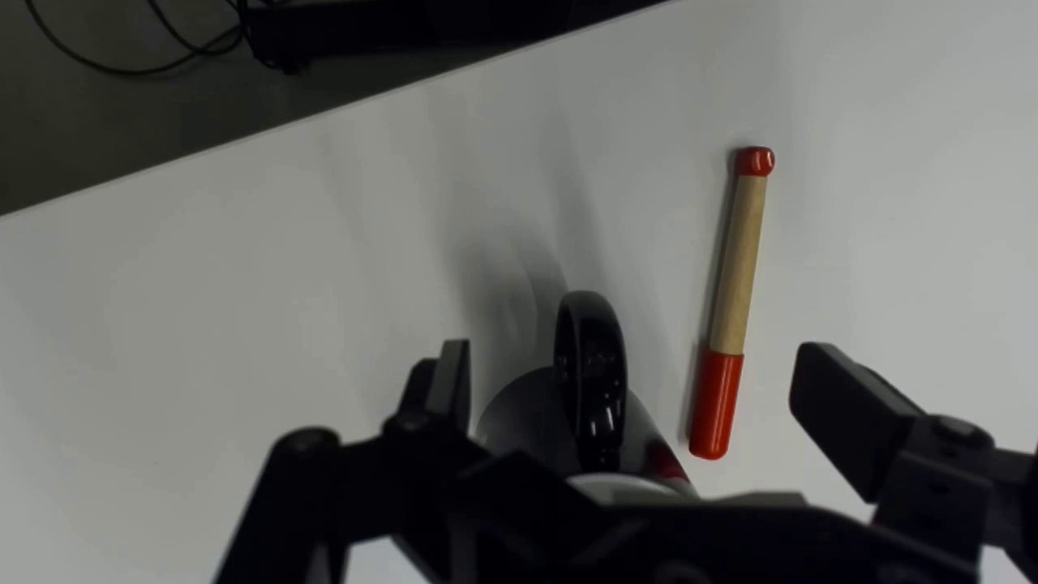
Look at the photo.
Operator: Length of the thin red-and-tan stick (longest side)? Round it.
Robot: Around 14 cm, longest side.
